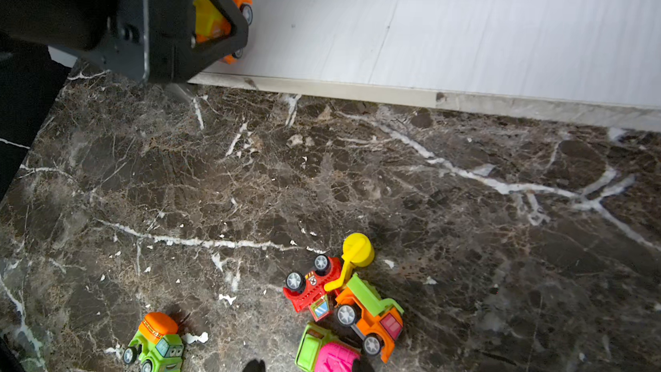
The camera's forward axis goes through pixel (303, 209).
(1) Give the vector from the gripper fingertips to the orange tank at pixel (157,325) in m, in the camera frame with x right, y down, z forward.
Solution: (-0.128, 0.039, 0.140)
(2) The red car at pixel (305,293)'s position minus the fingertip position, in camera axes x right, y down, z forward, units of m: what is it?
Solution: (0.001, 0.000, 0.093)
